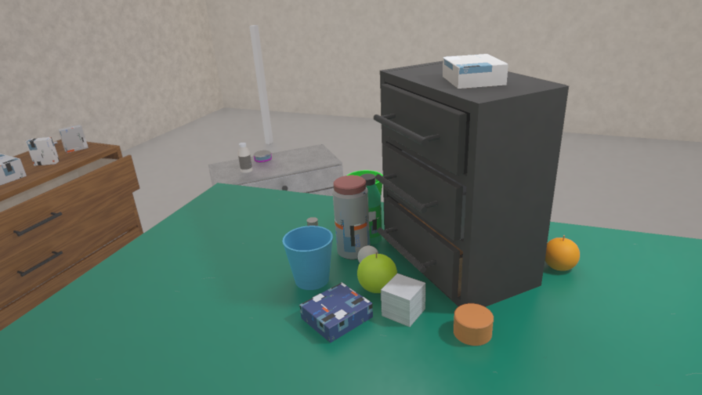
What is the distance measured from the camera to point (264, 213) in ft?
3.732

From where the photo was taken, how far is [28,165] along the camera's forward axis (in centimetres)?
168.4

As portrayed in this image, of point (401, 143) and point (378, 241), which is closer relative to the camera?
point (401, 143)

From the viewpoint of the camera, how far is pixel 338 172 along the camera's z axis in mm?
2266

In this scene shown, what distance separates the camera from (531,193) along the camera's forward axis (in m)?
0.738

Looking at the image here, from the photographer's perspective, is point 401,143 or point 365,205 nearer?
point 401,143

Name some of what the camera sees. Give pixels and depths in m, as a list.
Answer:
- cup (309, 262): 0.824 m
- cube (403, 299): 0.746 m
- cylinder (473, 324): 0.706 m
- jar (351, 215): 0.892 m

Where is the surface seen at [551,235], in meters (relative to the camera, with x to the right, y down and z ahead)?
(0.403, 0.076, 0.981)

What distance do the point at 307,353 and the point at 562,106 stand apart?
51.3 centimetres

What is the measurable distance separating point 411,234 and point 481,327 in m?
0.217

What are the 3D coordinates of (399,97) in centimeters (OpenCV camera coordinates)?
(7.8, -16.2, 79.3)

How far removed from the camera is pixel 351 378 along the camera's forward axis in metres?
0.672

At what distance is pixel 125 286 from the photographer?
35.49 inches

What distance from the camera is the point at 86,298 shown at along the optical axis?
873 millimetres

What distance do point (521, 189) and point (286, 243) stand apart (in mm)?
400

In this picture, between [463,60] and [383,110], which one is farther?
[383,110]

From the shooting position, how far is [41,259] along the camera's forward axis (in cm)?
159.4

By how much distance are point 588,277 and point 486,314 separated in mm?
248
